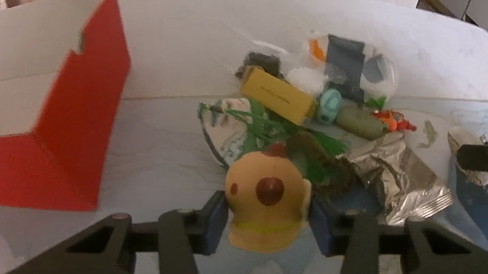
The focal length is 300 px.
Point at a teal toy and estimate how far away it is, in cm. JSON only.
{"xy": [329, 104], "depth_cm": 28.8}
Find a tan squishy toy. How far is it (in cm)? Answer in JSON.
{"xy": [265, 196], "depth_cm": 12.6}
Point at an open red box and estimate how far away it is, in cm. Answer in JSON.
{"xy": [56, 111], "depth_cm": 16.8}
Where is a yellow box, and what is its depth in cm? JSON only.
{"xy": [277, 95], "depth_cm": 27.5}
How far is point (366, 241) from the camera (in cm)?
8.0
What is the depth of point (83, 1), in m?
0.263
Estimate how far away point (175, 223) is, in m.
0.091
